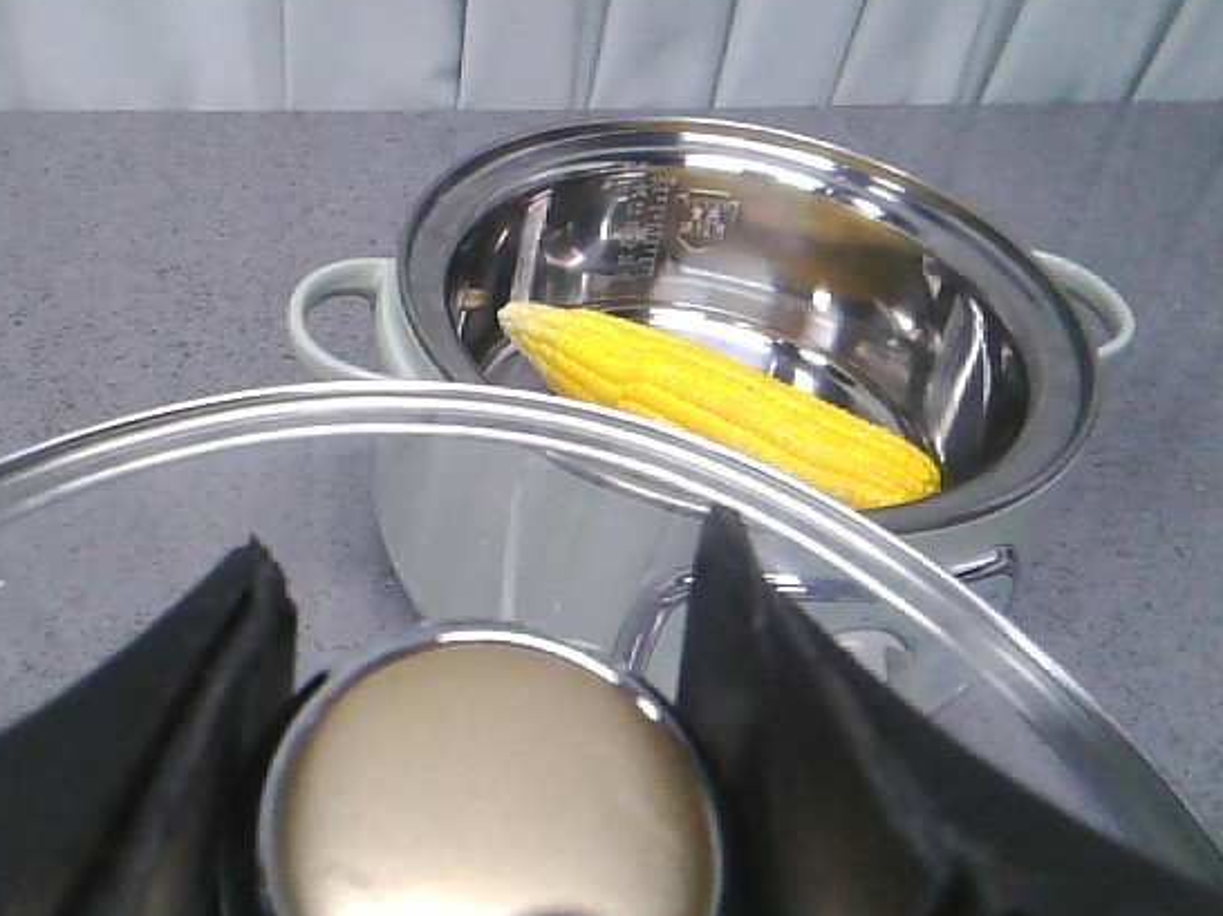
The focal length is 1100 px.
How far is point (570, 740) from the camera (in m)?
0.099
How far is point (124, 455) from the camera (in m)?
0.182
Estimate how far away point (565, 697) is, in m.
0.102
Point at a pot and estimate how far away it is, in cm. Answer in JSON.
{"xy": [796, 256], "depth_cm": 47.4}
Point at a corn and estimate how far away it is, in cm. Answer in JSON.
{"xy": [592, 357], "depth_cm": 41.8}
